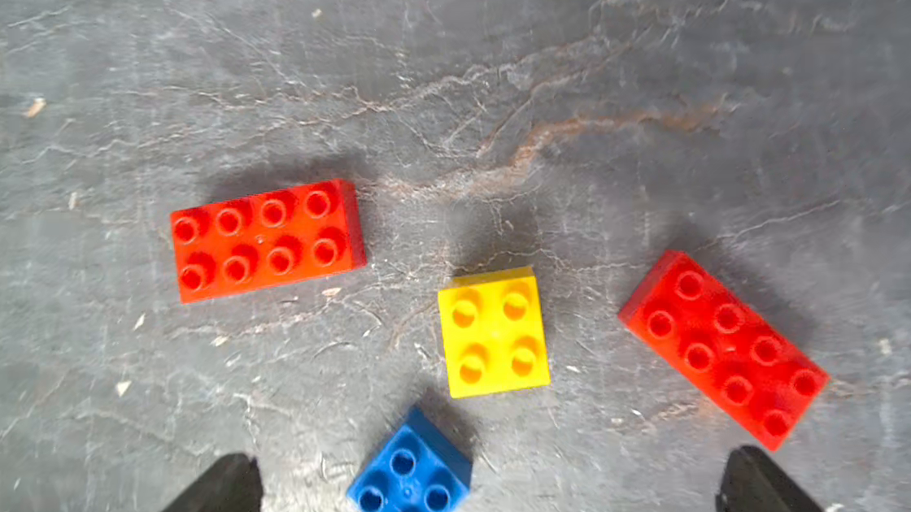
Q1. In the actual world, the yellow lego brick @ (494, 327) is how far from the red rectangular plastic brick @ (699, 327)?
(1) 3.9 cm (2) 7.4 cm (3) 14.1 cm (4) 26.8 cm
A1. 2

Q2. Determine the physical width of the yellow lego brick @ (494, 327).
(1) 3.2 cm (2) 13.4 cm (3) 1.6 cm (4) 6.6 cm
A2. 1

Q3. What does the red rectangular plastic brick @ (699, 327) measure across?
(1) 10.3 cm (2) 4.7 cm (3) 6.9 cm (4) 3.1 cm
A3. 4

